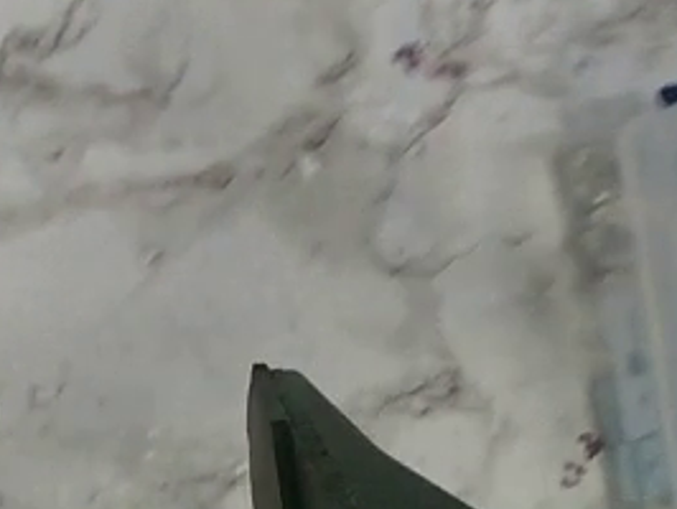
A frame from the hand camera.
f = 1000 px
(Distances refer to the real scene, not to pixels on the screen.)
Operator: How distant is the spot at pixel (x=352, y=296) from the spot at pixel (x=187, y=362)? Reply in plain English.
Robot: The vector from the spot at pixel (x=187, y=362) to the spot at pixel (x=352, y=296) has a length of 5.3 centimeters.
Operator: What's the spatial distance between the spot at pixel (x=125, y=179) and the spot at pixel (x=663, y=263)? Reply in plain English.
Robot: In the real scene, the spot at pixel (x=125, y=179) and the spot at pixel (x=663, y=263) are separated by 18.0 centimeters, point to point.
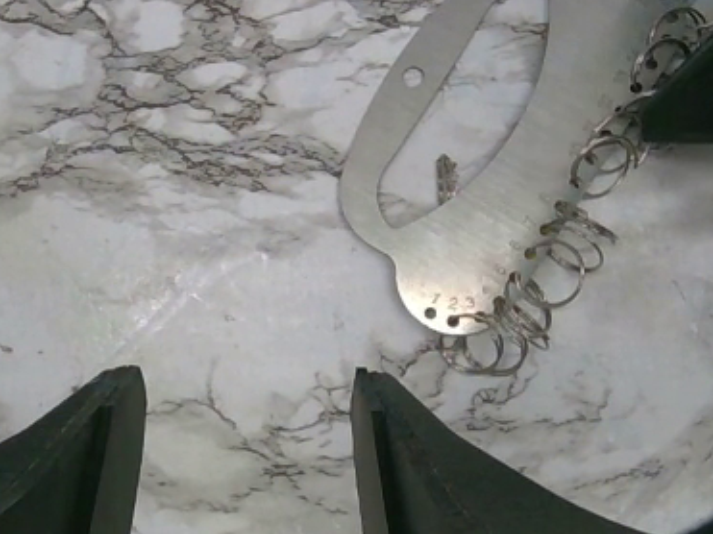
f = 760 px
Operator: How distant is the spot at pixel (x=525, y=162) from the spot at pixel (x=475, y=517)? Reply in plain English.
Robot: The vector from the spot at pixel (x=475, y=517) to the spot at pixel (x=525, y=162) has a length of 22.3 centimeters.
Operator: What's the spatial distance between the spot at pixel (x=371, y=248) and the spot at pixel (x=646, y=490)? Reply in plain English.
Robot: In the real scene, the spot at pixel (x=371, y=248) and the spot at pixel (x=646, y=490) are separated by 13.0 centimeters, point to point.
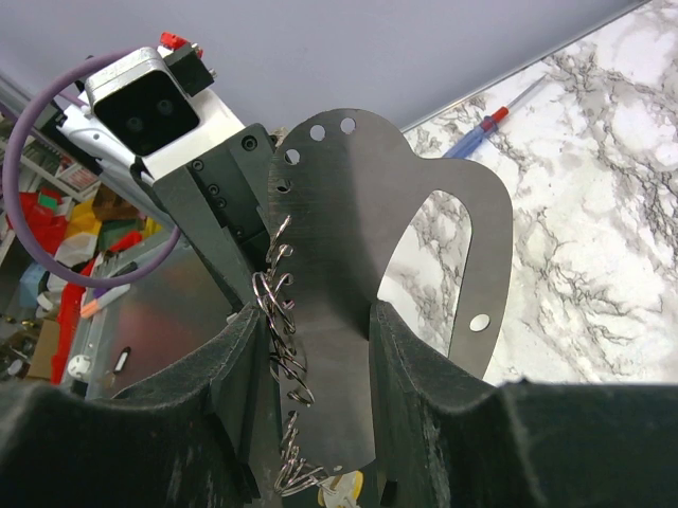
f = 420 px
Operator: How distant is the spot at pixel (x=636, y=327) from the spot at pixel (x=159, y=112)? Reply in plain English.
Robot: The vector from the spot at pixel (x=159, y=112) to the spot at pixel (x=636, y=327) has a length of 41.0 centimeters.
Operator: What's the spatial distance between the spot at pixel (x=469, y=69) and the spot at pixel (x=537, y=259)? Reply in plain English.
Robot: In the real scene, the spot at pixel (x=469, y=69) and the spot at pixel (x=537, y=259) are separated by 37.4 centimeters, point to point.
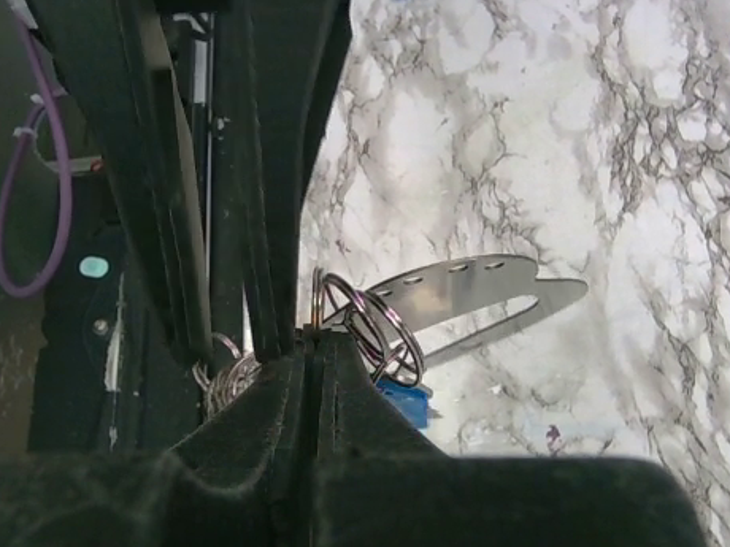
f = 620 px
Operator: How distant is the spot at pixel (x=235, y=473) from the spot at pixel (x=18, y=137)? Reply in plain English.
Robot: The vector from the spot at pixel (x=18, y=137) to the spot at pixel (x=235, y=473) has a length of 55.6 centimeters.
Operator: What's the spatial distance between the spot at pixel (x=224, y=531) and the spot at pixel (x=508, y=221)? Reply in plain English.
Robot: In the real scene, the spot at pixel (x=224, y=531) and the spot at pixel (x=508, y=221) are separated by 44.8 centimeters, point to point.
